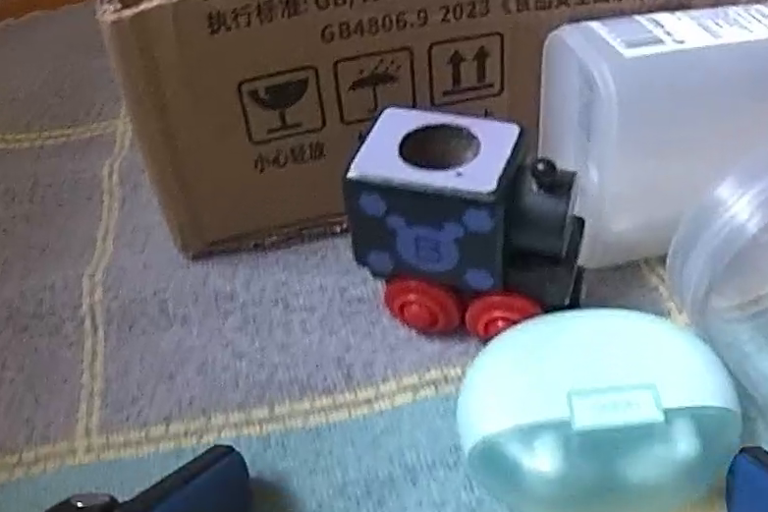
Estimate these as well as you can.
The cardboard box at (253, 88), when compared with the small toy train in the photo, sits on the left.
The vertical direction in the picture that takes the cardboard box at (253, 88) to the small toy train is down.
